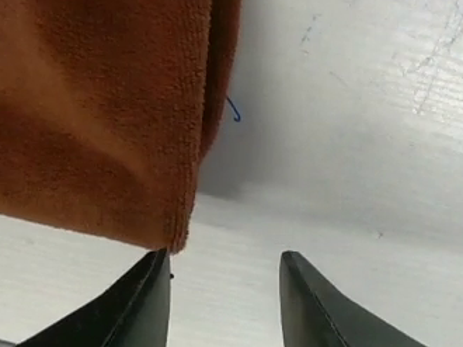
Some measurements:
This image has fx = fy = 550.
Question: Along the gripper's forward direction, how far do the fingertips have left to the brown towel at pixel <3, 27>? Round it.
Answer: 0.06m

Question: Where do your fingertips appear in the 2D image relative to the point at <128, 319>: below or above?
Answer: above

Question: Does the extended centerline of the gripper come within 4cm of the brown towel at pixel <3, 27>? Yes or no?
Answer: no

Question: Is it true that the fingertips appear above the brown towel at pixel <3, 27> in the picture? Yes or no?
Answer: no

